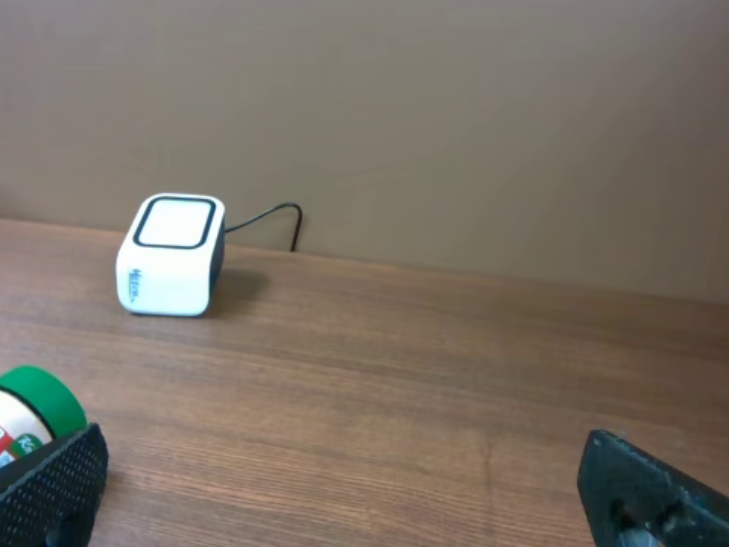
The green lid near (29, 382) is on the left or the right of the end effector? left
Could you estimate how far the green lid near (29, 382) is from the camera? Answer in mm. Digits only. 287
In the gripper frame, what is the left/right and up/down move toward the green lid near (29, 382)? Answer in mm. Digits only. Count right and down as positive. (-185, 107)
